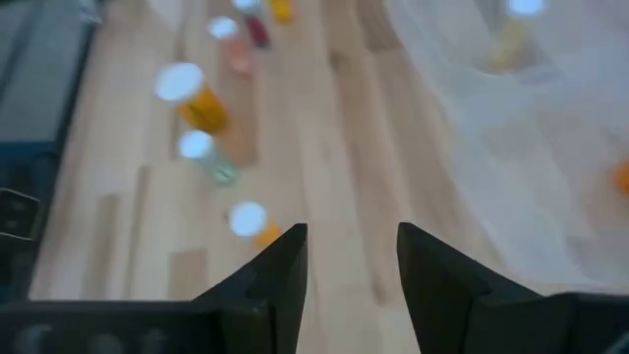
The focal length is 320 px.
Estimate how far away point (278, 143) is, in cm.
32.8
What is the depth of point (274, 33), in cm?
39.7
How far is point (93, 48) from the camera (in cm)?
44.9
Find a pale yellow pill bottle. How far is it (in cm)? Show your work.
Location: (182, 88)
Opposite edges: (180, 114), (207, 84)
Size in pixels = sqrt((207 - 180)^2 + (114 - 84)^2) = 40 px
True size ≈ 3.8 cm
Distance = focal length * true size / size in pixels = 320 * 3.8 / 40 = 30.4 cm
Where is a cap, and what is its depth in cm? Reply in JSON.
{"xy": [195, 142], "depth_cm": 26.8}
